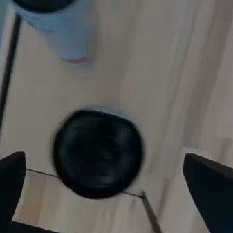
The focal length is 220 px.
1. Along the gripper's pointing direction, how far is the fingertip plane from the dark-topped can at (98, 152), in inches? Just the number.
0.7
